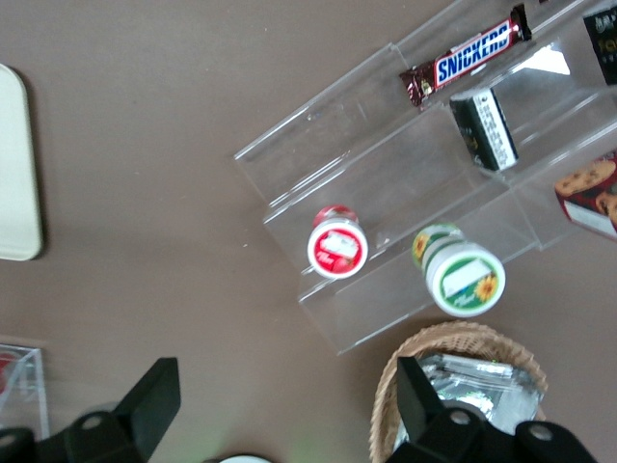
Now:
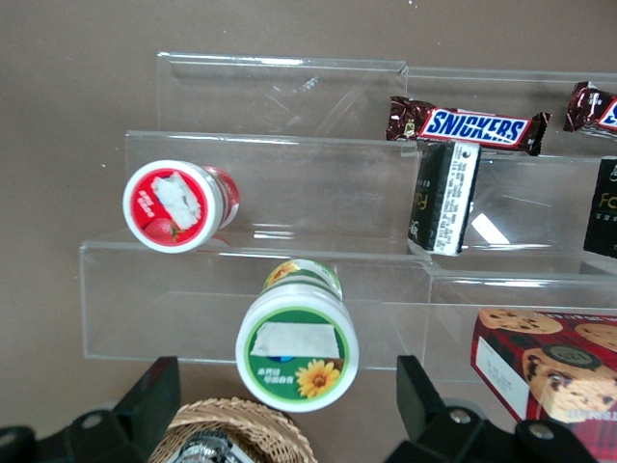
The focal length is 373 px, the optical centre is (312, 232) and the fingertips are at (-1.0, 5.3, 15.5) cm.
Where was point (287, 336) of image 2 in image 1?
[458, 278]
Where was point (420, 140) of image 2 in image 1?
[440, 92]
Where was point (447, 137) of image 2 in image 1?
[457, 75]
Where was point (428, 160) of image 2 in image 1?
[460, 115]
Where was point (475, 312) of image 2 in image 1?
[552, 186]
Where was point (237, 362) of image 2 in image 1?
[441, 304]
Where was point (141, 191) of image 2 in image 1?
[318, 253]
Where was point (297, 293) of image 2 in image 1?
[448, 255]
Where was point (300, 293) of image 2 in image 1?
[449, 254]
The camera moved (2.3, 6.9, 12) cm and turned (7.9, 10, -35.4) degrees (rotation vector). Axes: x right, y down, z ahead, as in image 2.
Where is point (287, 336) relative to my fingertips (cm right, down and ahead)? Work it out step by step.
In image 1: (458, 278)
Lens distortion: small
Without the rotation = (458, 278) rotated by (-7.9, -10, 35.4) degrees = (327, 383)
Shift in y = 383 − 336 = 47 px
Pixels from centre = 383 − 232 = 151 px
Depth = (focal length × move down − pixels from centre × move ahead) / shift = (373 × 6.9 − 151 × 12) / 47 = (2573.7 − 1812) / 47 = 761.7 / 47 = 16.2 cm
Right of the camera = (x − centre x) × depth / focal length = (287 − 312) × 16.2 / 373 = -1.1 cm
Down from the camera = (y − centre y) × depth / focal length = (336 − 232) × 16.2 / 373 = 4.5 cm
Offset = (right, down, depth) − fingertips = (-1.1, 4.5, 16.2) − (-1.0, 5.3, 15.5) = (-0.1, -0.8, 0.7) cm
Is that point where the fingertips would close? maybe
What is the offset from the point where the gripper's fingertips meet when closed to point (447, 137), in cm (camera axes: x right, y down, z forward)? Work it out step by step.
In image 1: (457, 75)
Lens distortion: small
Without the rotation = (457, 75) rotated by (-7.9, -10, 35.4) degrees = (429, 220)
Shift in y = 220 − 137 = 83 px
Pixels from centre = 220 − 232 = -12 px
Depth = (focal length × move down − pixels from centre × move ahead) / shift = (373 × 6.9 − (-12) × 12) / 83 = (2573.7 − (-144)) / 83 = 2717.7 / 83 = 32.7 cm
Right of the camera = (x − centre x) × depth / focal length = (447 − 312) × 32.7 / 373 = 11.8 cm
Down from the camera = (y − centre y) × depth / focal length = (137 − 232) × 32.7 / 373 = -8.3 cm
Offset = (right, down, depth) − fingertips = (11.8, -8.3, 32.7) − (-1.0, 5.3, 15.5) = (12.8, -13.6, 17.2) cm
Is that point where the fingertips would close? no
